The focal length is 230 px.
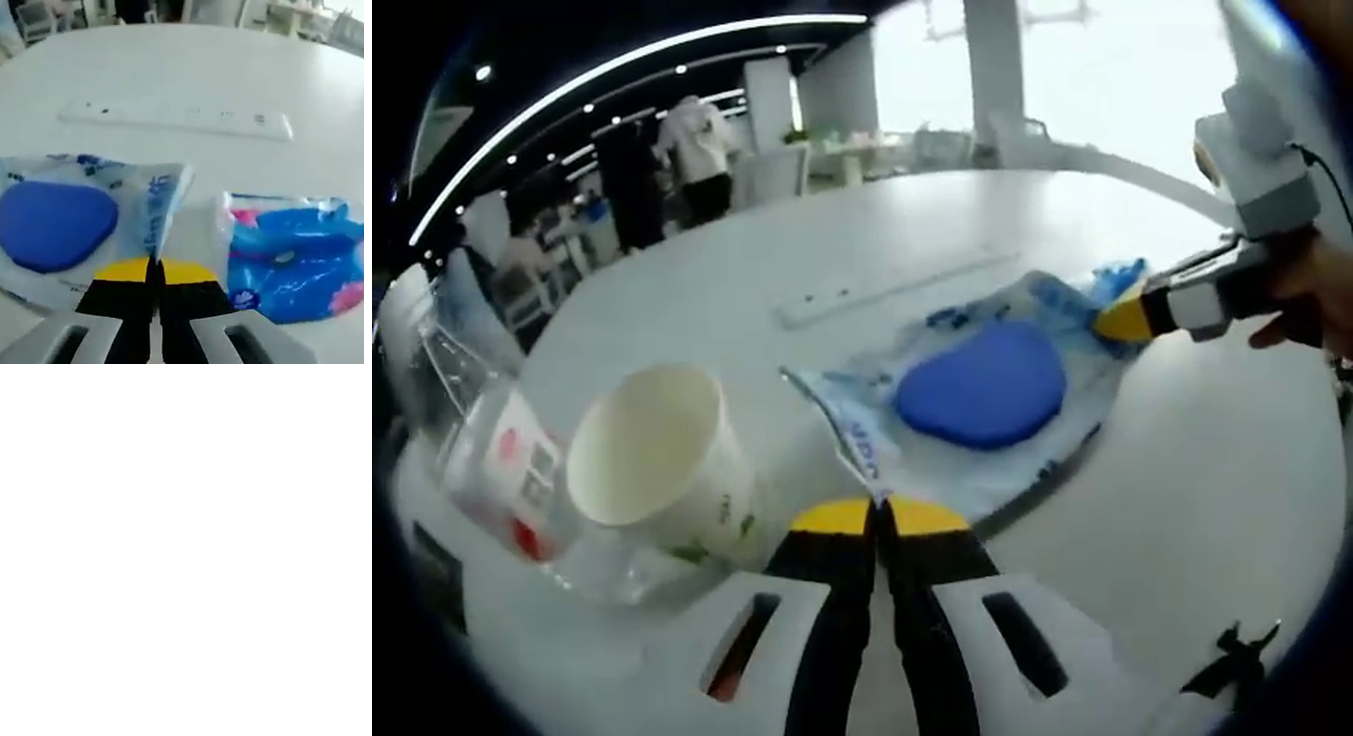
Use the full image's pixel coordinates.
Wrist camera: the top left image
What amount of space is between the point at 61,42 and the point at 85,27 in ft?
9.063

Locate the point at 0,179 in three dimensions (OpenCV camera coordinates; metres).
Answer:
(-0.173, 0.002, 0.169)

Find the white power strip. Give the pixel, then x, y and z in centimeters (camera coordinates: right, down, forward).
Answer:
[178, 120], at (-0.4, -7.2, 26.2)

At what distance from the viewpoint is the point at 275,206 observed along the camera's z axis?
0.610 ft

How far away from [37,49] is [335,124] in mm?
815

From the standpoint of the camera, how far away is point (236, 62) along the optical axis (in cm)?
39.4

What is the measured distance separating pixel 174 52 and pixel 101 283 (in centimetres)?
47.2

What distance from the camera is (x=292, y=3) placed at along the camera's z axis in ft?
6.424

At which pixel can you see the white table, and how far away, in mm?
(322, 129), 260 mm

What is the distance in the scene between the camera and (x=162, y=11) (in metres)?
1.881

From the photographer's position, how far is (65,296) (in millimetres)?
121

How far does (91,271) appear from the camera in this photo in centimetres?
13.4

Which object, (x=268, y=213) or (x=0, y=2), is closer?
(x=268, y=213)

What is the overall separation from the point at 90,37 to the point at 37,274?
0.708 metres

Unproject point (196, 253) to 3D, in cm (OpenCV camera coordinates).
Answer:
(1.1, 5.2, 15.9)

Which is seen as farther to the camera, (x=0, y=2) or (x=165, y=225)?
(x=0, y=2)

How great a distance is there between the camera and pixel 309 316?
11.9cm

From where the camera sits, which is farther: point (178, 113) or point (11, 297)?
point (178, 113)

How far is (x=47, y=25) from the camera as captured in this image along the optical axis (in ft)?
5.790
